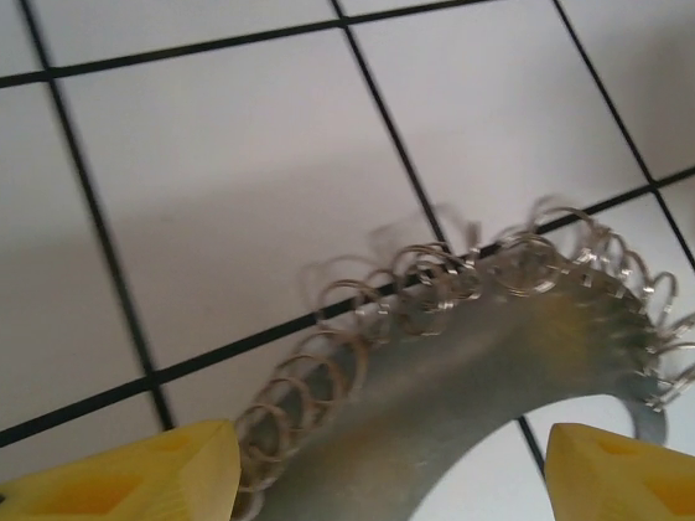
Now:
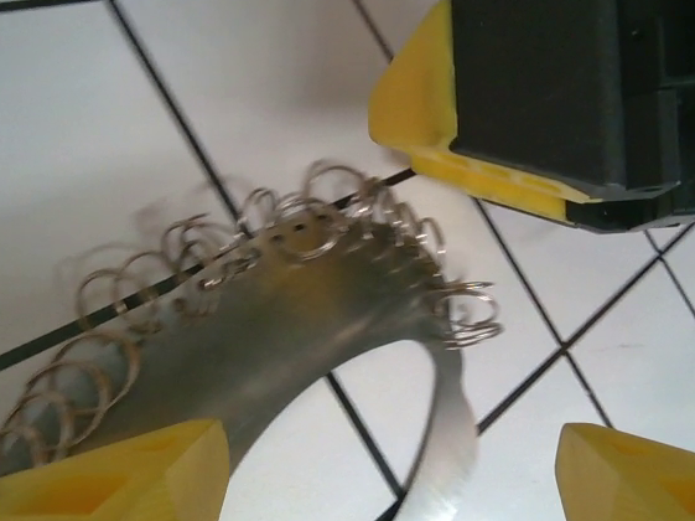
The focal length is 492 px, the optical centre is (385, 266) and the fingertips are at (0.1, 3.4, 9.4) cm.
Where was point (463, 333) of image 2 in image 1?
[666, 395]
